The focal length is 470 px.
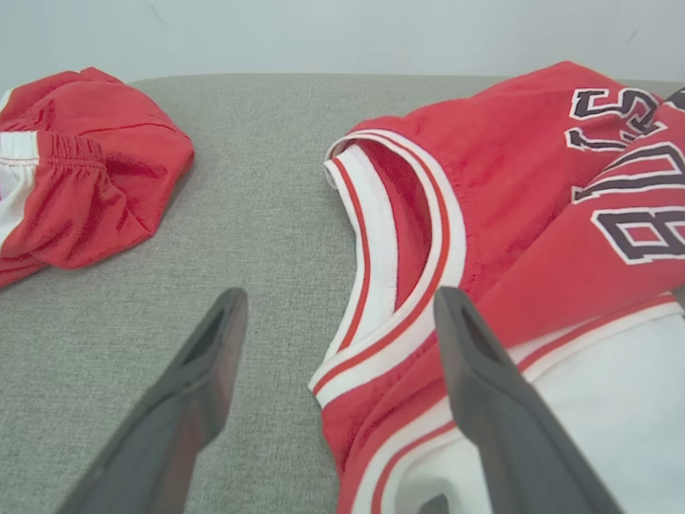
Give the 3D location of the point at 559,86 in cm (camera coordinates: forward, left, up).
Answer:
(27.0, -12.3, 9.6)

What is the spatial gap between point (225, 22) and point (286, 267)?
485 mm

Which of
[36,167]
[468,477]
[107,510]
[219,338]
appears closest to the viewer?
[107,510]

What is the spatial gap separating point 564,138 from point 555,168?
0.02 meters

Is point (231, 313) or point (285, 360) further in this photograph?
point (285, 360)

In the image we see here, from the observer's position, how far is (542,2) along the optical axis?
0.56 metres

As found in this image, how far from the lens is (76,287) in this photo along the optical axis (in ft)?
0.76

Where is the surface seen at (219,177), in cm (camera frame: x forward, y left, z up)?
(29.5, 7.7, 4.9)

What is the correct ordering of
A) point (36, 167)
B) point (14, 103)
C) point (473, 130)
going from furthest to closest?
point (14, 103) > point (473, 130) > point (36, 167)

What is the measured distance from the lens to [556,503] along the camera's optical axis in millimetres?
61

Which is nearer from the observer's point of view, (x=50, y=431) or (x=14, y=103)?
(x=50, y=431)

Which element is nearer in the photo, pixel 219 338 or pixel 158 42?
pixel 219 338

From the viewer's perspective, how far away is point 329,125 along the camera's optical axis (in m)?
0.35

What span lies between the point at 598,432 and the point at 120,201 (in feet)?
0.80

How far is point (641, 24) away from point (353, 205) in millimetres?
549

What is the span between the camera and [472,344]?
9.0cm

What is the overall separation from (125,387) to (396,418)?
0.378 feet

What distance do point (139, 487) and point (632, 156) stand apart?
0.24m

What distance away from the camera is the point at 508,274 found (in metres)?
0.18

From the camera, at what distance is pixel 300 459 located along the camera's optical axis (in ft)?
0.55

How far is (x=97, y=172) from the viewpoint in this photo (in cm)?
23.2

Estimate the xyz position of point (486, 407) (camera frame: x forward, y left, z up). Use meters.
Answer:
(0.079, -0.025, -0.026)

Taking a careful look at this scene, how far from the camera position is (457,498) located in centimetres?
13.3
